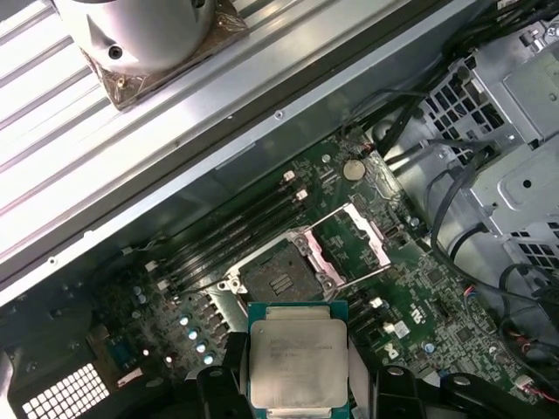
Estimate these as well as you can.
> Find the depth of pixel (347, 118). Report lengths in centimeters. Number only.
30.6
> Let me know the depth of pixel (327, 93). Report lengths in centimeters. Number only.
18.0
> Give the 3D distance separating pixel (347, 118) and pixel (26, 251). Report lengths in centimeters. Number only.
25.3
